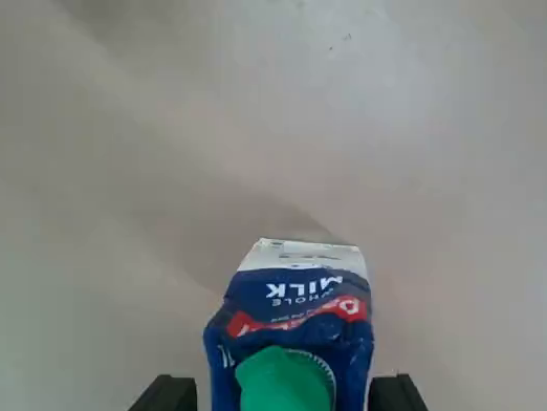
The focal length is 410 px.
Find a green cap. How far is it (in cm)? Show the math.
Pixel: (288, 385)
Opposite edges: (241, 398), (333, 398)
Size in pixels = 333 - 241 = 92 px
Actual size ~ 3.0 cm
Distance from the camera = focal length * actual size / size in pixels = 410 * 3.0 / 92 = 13.4 cm
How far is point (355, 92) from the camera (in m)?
0.28
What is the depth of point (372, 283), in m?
0.32
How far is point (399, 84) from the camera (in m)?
0.28
